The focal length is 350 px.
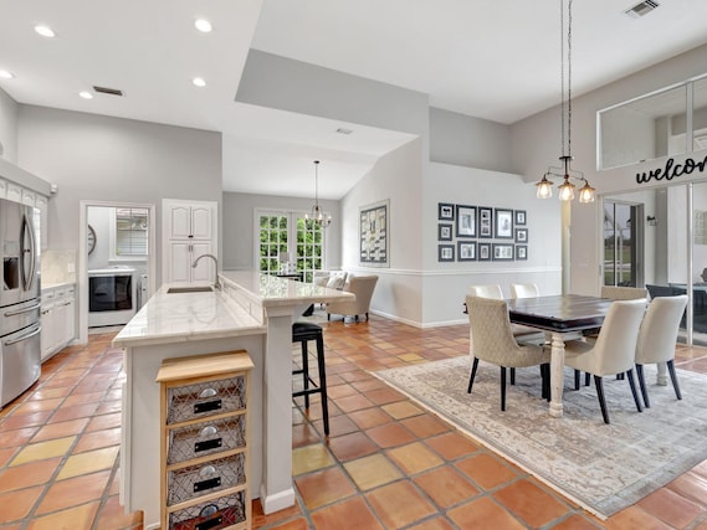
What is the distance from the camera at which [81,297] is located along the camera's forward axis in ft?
15.8

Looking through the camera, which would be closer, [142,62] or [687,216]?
[142,62]

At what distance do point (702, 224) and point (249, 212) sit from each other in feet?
27.7

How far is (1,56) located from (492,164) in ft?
23.2

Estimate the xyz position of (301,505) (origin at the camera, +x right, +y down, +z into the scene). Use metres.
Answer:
(-0.25, 1.18, 1.71)

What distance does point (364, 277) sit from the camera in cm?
606

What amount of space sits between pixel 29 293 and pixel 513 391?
4381mm

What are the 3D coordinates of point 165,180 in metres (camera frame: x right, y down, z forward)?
(-2.75, -1.24, 5.21)

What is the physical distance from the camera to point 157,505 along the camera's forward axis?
1.59m

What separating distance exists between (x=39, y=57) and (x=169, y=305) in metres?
3.22

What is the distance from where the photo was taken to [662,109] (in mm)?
4677

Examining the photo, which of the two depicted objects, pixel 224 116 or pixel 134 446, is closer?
pixel 134 446

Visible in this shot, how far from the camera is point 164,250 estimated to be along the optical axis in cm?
520

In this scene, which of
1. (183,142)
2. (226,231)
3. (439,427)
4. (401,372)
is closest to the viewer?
(439,427)

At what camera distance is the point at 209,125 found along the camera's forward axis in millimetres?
5272

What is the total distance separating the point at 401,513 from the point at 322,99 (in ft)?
16.0

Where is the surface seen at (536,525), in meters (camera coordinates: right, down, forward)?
(0.83, 1.18, 1.54)

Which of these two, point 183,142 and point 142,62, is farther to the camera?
point 183,142

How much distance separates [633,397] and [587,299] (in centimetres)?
104

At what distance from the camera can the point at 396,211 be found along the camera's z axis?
6.40m

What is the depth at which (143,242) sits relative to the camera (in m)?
6.82

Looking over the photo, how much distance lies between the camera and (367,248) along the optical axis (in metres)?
7.52

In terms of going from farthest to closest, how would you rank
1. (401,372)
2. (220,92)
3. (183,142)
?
(183,142)
(220,92)
(401,372)
